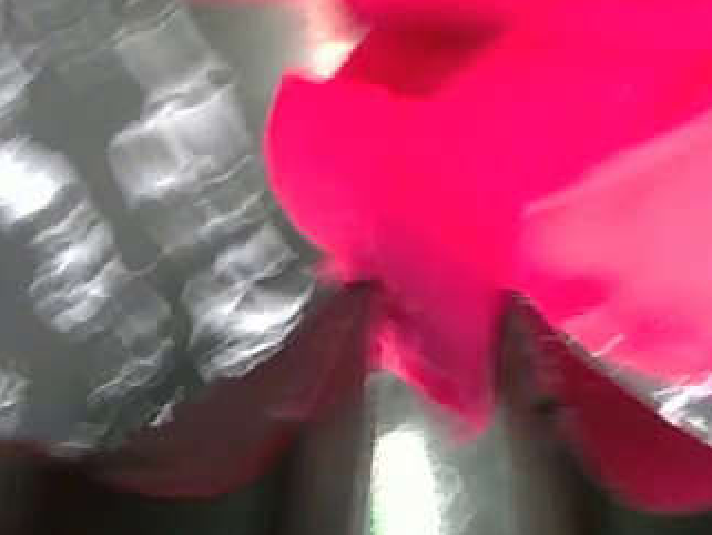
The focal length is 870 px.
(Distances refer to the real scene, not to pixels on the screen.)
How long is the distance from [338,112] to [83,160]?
0.11 meters

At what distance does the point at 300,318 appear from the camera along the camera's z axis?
25.9 cm

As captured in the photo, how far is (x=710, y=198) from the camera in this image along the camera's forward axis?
0.695 ft

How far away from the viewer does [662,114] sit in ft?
0.62

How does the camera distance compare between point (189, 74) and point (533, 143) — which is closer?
point (533, 143)

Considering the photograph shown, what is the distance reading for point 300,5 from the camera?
213 mm

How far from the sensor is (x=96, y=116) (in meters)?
0.24

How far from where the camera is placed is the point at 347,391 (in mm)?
107

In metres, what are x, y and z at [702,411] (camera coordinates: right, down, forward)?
(0.101, 0.042, 0.246)

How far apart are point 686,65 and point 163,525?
16.9cm

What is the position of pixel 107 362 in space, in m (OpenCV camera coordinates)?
(-0.077, 0.029, 0.282)

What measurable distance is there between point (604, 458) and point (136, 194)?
19.5cm

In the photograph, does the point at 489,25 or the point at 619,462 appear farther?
the point at 489,25

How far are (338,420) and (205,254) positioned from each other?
163 millimetres

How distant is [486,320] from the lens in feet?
0.50

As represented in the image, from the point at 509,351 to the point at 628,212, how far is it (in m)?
0.10

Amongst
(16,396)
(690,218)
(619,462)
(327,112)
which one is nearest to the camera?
(619,462)

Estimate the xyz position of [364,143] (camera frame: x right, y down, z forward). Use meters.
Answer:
(0.002, -0.023, 0.159)

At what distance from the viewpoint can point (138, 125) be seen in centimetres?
23.9

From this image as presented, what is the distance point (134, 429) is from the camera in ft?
0.96

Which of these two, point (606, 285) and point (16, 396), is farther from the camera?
point (16, 396)

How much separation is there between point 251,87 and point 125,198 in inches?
2.07

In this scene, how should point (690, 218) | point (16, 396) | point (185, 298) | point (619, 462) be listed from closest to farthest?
point (619, 462) < point (690, 218) < point (185, 298) < point (16, 396)
